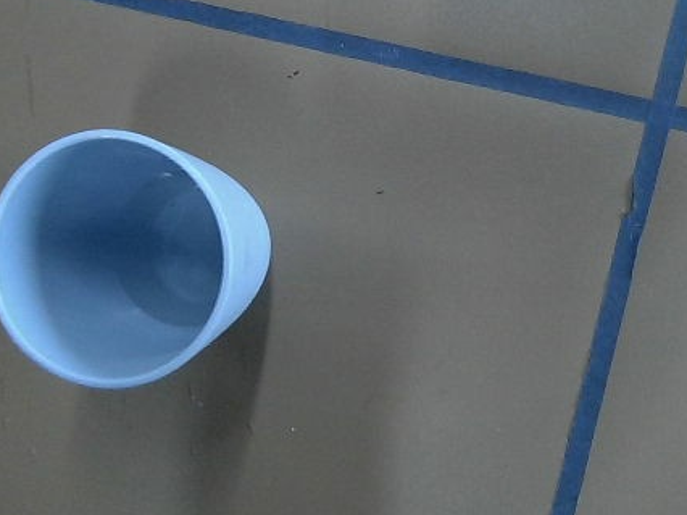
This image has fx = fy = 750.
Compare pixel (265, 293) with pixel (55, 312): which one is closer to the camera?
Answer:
Pixel (55, 312) is closer to the camera.
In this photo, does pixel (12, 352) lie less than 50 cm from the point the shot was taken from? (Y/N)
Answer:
Y
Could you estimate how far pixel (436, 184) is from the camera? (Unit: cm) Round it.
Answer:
32 cm from the camera.
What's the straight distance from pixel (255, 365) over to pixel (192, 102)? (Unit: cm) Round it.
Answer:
About 12 cm, straight-line.
